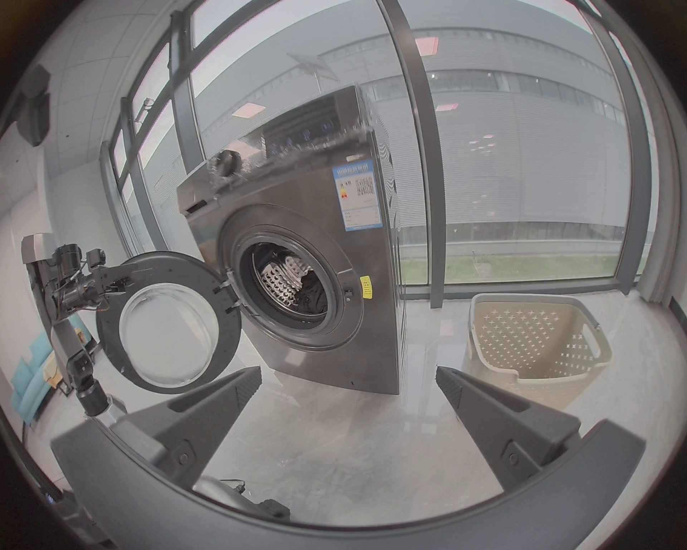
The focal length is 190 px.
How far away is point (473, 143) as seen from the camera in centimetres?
59.1

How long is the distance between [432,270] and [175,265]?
3.205 ft

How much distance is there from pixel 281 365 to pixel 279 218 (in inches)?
24.50

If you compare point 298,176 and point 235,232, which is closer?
point 298,176

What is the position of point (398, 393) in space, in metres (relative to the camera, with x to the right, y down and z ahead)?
(0.186, 0.412, 0.561)

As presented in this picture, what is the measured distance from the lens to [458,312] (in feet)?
2.80

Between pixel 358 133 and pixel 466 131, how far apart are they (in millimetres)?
723

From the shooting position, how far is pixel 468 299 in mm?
913

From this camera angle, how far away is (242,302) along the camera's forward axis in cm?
56.1

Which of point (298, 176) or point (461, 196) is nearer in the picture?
point (298, 176)

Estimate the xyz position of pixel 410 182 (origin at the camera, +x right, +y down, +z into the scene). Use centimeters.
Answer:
(31.2, -43.2, 79.5)

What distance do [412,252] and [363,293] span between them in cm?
66.9

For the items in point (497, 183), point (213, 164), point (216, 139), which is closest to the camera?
point (213, 164)

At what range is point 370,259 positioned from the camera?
34.2 cm

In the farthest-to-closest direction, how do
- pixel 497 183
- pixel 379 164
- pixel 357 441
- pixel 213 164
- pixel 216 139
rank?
pixel 216 139 > pixel 497 183 > pixel 357 441 > pixel 213 164 > pixel 379 164

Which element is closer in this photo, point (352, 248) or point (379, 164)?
point (379, 164)

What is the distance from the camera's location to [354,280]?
382 mm

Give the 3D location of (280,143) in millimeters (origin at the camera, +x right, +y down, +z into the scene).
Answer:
(-111, -227, 270)

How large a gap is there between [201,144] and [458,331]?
2.02m

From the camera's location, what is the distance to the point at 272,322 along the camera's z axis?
565 mm

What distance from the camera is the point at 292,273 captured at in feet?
2.69

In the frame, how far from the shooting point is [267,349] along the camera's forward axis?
670mm

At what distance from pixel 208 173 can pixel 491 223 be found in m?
1.12
